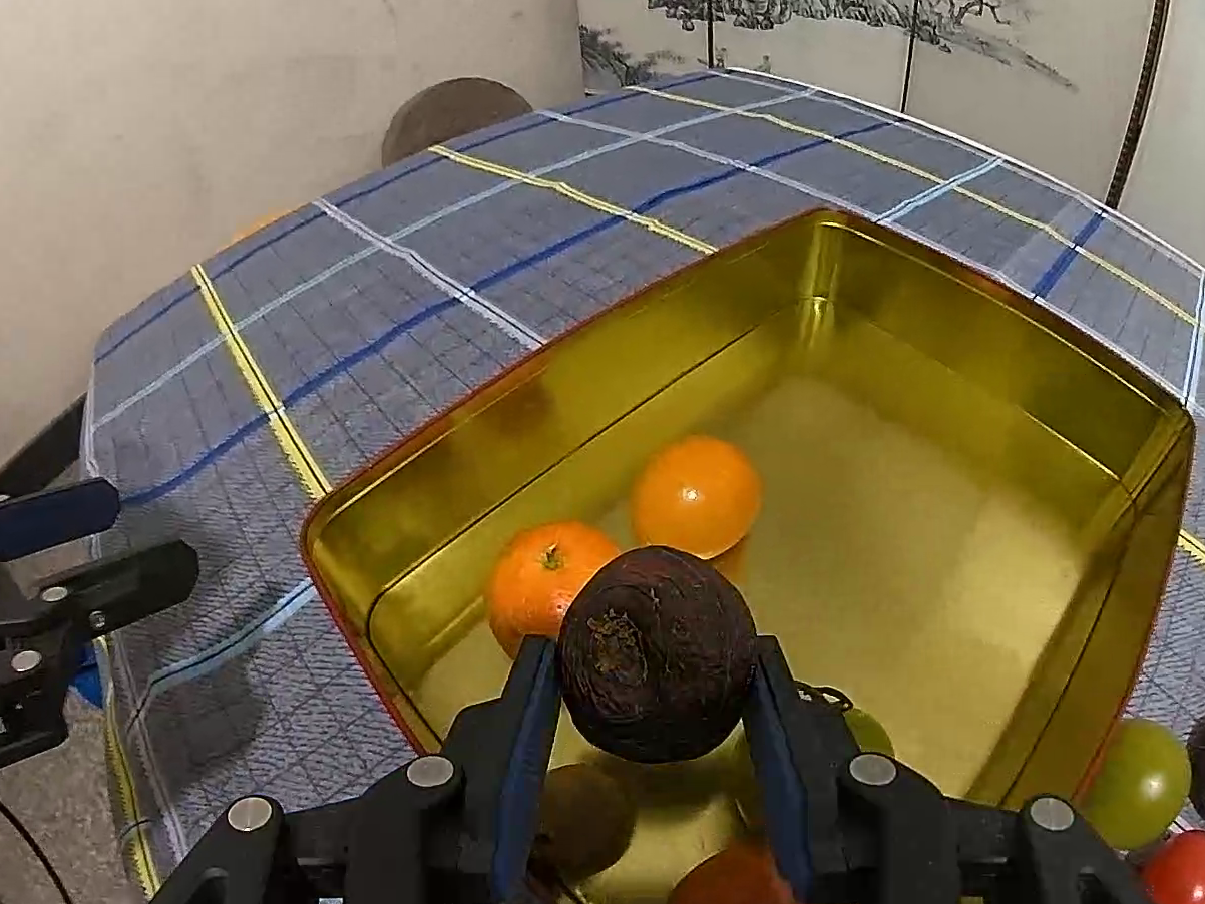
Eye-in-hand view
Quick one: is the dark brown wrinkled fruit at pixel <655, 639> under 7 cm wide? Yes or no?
yes
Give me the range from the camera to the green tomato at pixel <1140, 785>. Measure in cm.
It's 10.2 cm away.
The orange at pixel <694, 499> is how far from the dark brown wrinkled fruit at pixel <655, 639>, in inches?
Estimated: 2.7 in.
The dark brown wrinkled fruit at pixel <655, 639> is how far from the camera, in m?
Close to 0.101 m.
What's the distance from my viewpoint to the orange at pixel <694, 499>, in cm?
Approximately 16.4 cm.
